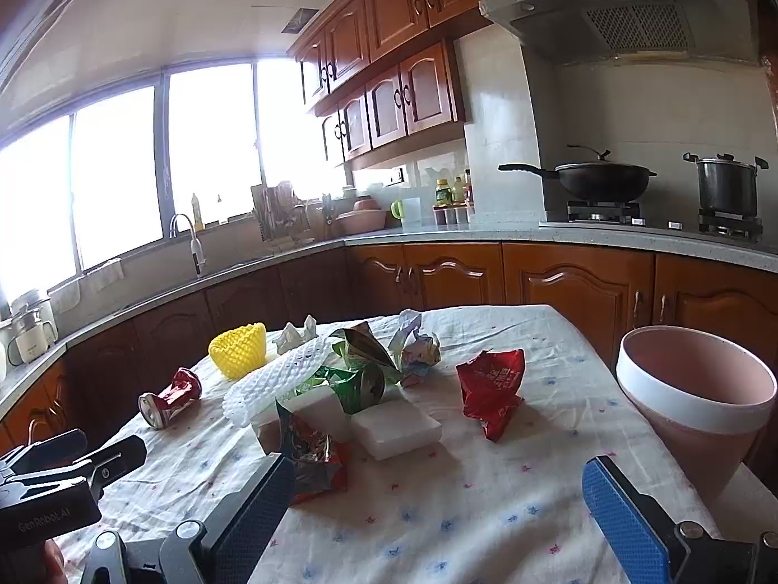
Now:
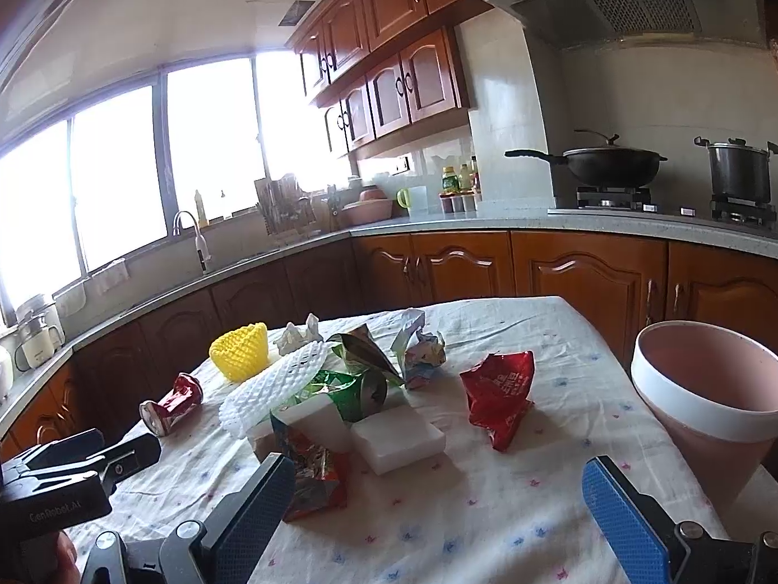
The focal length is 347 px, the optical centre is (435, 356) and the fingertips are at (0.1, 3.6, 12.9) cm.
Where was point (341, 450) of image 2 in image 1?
[341, 440]
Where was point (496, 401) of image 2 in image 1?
[489, 394]
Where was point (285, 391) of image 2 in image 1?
[289, 382]
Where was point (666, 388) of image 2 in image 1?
[649, 384]
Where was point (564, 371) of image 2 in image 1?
[552, 371]
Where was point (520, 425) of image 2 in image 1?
[511, 418]
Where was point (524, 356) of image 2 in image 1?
[516, 353]
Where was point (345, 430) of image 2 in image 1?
[345, 420]
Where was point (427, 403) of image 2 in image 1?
[423, 398]
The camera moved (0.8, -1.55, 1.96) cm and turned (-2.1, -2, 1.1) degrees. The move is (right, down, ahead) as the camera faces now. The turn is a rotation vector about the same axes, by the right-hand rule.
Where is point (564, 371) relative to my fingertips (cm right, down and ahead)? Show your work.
In image 1: (552, 371)
Lens distortion: small
With the camera's turn undone = (552, 371) rotated by (2.1, 2, -1.1) degrees = (566, 356)
Shift in y = 356 - 371 = -15 px
Pixels from centre = 356 - 356 = 0 px
Depth = (focal length * move down - pixels from centre * move ahead) / shift = (347 * (-1.55) - 0 * 1.96) / (-15) = (-537.85 - 0) / (-15) = -537.85 / (-15) = 35.9 cm
Right of the camera ~ 14.0 cm
Down from the camera ~ 1.6 cm
Offset = (right, down, depth) - fingertips = (14.0, 1.6, 35.9) - (0.1, 3.6, 12.9) = (13.9, -2.0, 23.0) cm
Between the fingers? no
